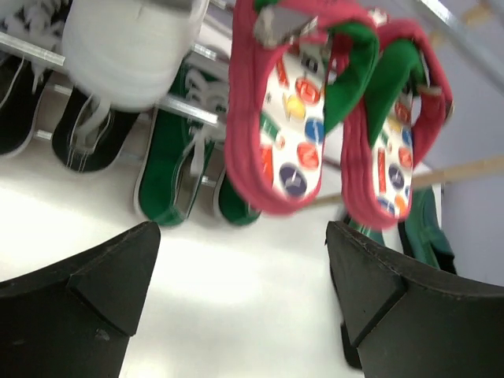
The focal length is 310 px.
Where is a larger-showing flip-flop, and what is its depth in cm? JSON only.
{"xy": [284, 109], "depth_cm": 24.4}
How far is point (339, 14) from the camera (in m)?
0.216
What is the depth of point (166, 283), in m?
0.393
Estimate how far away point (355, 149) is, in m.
0.305
